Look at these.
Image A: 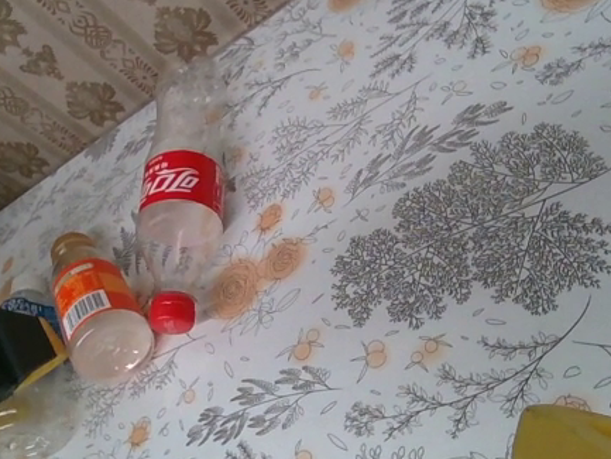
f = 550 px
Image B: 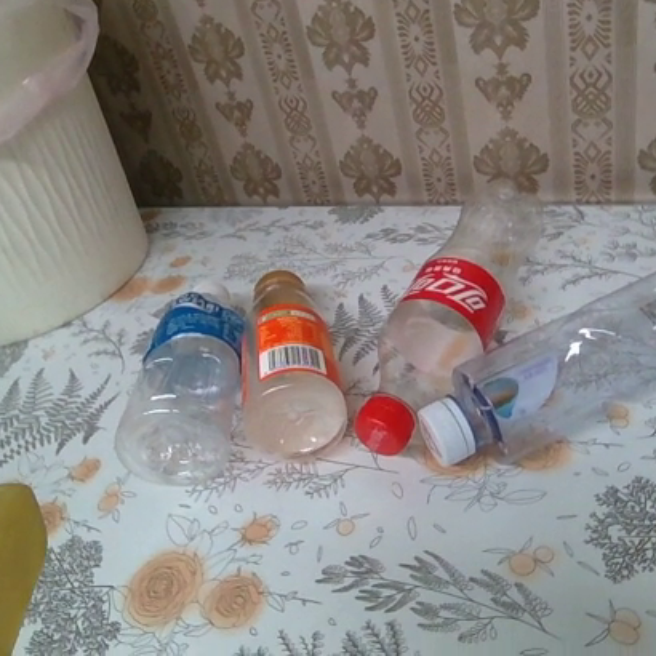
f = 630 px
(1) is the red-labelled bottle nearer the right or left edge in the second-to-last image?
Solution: left
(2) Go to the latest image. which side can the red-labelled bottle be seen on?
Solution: right
